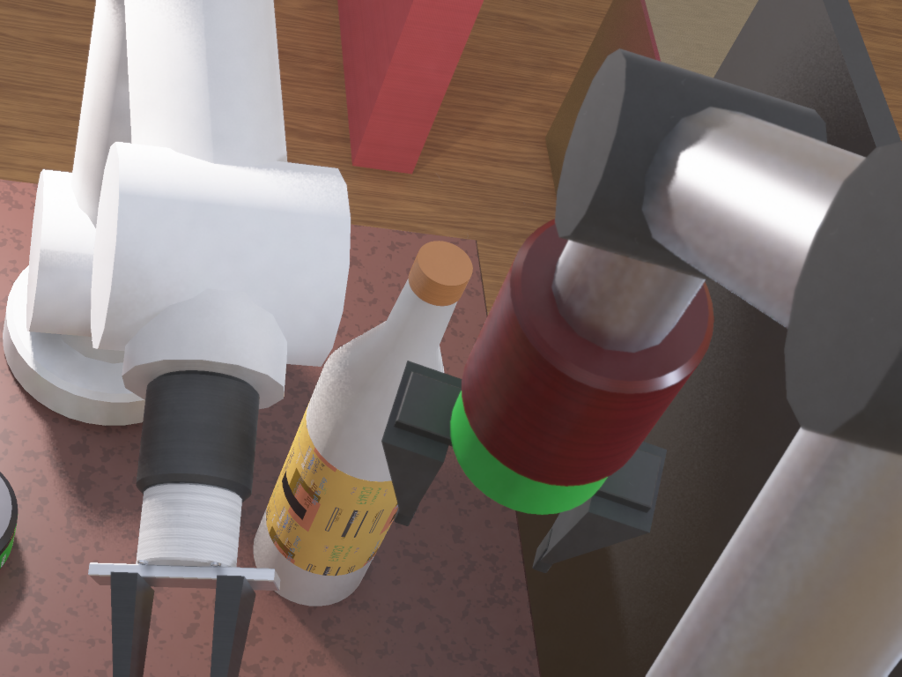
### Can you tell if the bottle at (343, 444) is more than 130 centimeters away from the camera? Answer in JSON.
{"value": false}

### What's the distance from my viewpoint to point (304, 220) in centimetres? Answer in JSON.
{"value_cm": 77.6}

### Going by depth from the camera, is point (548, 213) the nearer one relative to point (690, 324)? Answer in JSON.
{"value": false}

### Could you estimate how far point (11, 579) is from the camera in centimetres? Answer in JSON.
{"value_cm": 97.3}

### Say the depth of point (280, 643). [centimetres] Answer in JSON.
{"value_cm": 100.1}

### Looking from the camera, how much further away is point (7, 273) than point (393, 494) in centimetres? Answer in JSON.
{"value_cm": 17.7}

